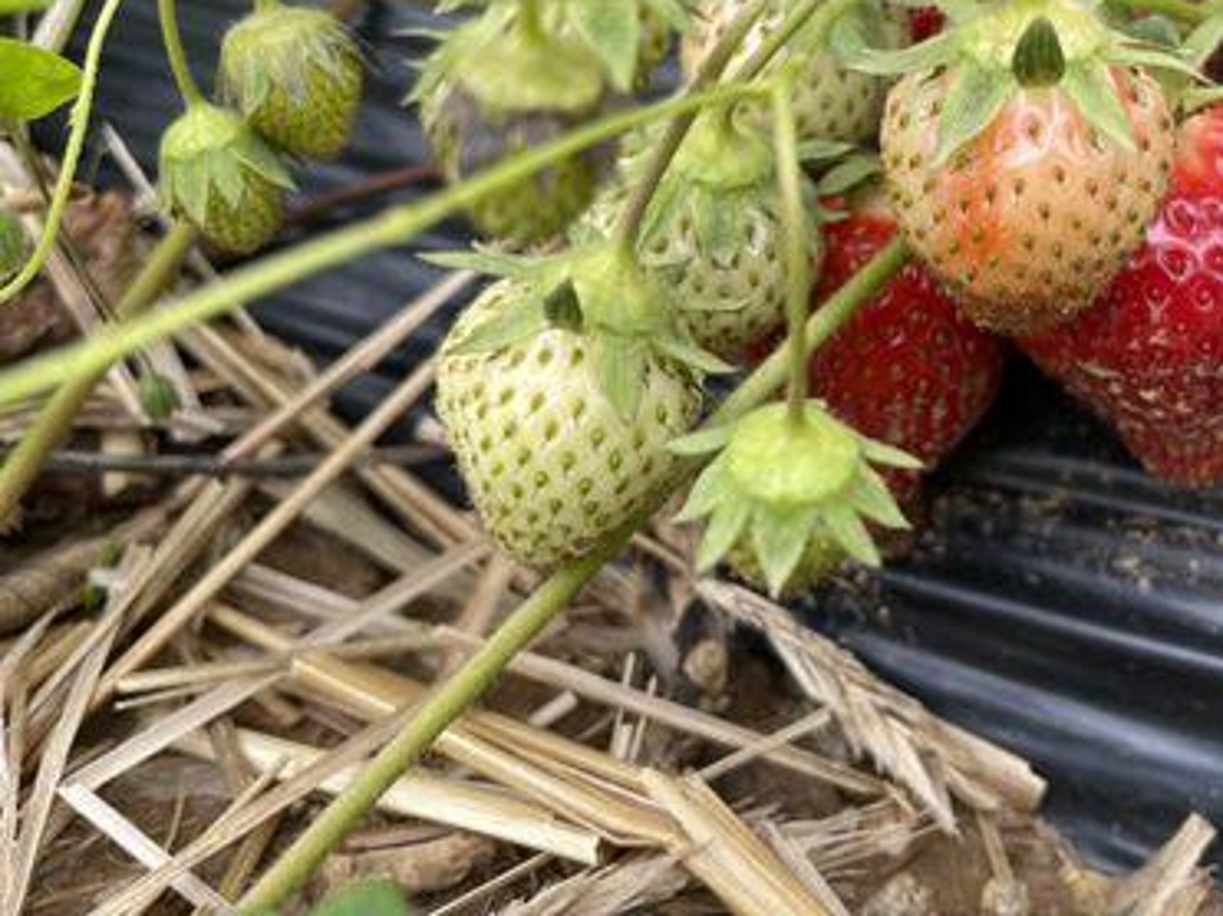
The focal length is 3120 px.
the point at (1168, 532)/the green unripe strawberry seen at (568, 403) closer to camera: The green unripe strawberry seen at (568, 403)
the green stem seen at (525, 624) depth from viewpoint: 32 centimeters
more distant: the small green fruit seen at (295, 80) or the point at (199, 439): The point at (199, 439)
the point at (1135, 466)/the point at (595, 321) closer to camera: The point at (595, 321)
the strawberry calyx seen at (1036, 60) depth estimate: 30 centimeters
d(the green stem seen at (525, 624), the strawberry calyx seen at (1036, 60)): 8 centimeters
